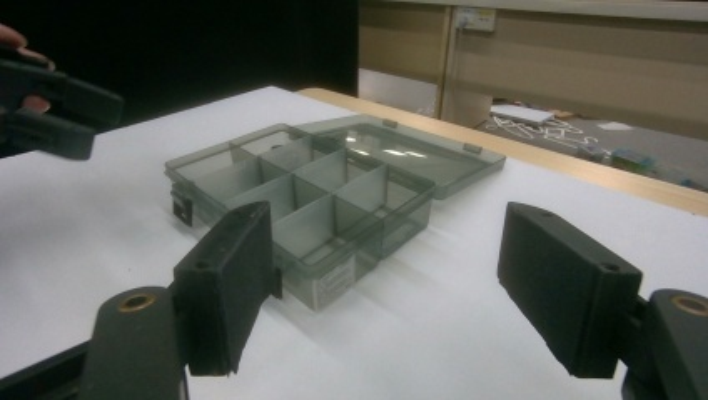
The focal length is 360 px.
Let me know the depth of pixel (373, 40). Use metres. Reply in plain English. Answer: Along the camera's viewing axis, pixel (373, 40) is 1.878 m out.
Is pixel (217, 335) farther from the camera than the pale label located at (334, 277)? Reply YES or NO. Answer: NO
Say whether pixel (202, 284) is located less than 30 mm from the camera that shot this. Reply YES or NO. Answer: NO
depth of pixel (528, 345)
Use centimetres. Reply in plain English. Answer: Pixel (528, 345) appears at a camera distance of 20.6 cm.
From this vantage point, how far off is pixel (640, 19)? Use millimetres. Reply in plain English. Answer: The camera sees pixel (640, 19) at a depth of 1212 mm.
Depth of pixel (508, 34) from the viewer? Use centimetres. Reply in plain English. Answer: In this image, the depth of pixel (508, 34) is roughly 147.7 cm.
